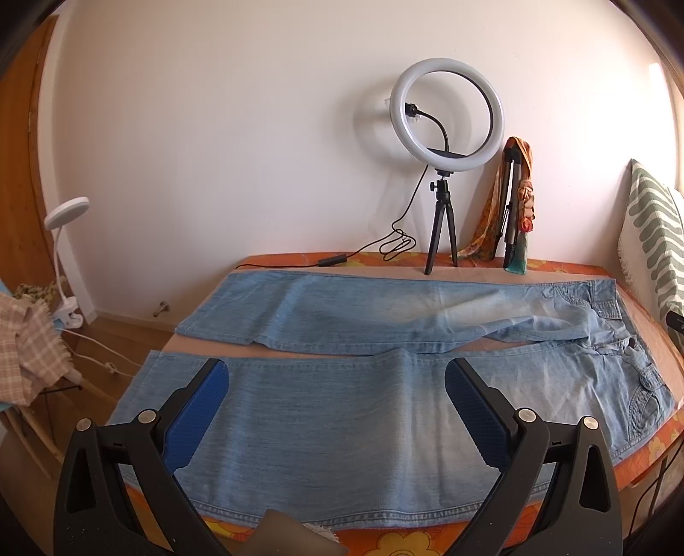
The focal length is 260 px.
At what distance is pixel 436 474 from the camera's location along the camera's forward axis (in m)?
0.186

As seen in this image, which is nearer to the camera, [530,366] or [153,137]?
[530,366]

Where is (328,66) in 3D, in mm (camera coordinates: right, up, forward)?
(-18, 480, 438)

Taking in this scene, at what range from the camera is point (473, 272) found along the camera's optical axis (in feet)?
1.730

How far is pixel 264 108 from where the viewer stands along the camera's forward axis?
1.646 feet

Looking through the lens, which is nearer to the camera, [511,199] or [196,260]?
[511,199]

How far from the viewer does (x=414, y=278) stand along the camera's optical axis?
1.711 ft

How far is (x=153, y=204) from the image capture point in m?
0.652

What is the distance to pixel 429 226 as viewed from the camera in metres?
0.602

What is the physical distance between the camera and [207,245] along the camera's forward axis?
2.318 feet

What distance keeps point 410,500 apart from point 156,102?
38.21 inches

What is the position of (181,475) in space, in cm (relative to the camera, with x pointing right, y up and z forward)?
(-16.2, -19.8, 18.4)

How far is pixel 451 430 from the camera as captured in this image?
22.8 cm

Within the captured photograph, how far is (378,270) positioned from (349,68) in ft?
1.524

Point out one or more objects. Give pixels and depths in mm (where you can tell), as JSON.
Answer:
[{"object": "small tripod", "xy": [442, 195], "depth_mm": 488}, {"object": "orange flowered cloth", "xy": [406, 543]}, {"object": "clip lamp", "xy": [67, 212]}, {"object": "orange scarf", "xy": [527, 194], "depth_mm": 437}]

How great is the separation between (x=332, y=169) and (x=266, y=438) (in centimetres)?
54.3

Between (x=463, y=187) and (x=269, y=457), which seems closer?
(x=269, y=457)

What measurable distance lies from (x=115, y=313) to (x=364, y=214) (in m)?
1.262
